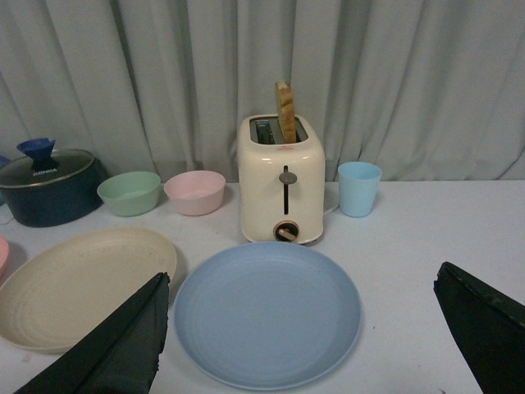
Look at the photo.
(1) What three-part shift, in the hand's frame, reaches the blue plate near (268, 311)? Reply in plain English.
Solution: 0.1 centimetres left, 25.7 centimetres down and 21.1 centimetres forward, gripper frame.
